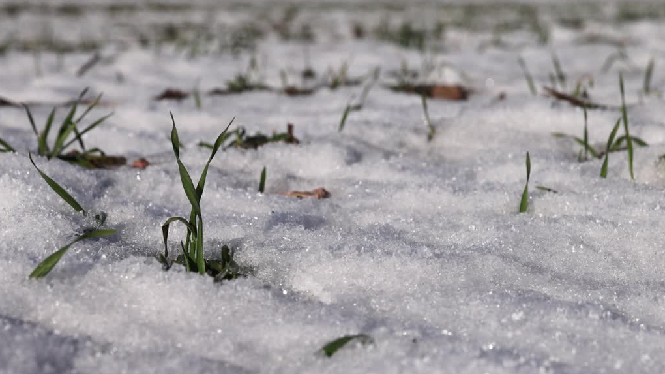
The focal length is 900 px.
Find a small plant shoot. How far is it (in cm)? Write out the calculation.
Location: (525, 188)
Edge pixels: (522, 212), (528, 152)
Size in the image = √((528 − 522)² + (212 − 152)²) = 60 px
Actual size ≈ 4.3 cm
Depth = focal length × actual size / size in the image = 900 × 4.3 / 60 = 64.5 cm
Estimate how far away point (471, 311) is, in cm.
50.9
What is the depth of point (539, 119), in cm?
85.5
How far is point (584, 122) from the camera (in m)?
0.851
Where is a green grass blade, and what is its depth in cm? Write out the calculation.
Location: (626, 128)
Edge pixels: (620, 72), (632, 179)
Size in the image = √((632 − 620)² + (179 − 72)²) = 108 px
Actual size ≈ 8.3 cm
Depth = focal length × actual size / size in the image = 900 × 8.3 / 108 = 69.2 cm
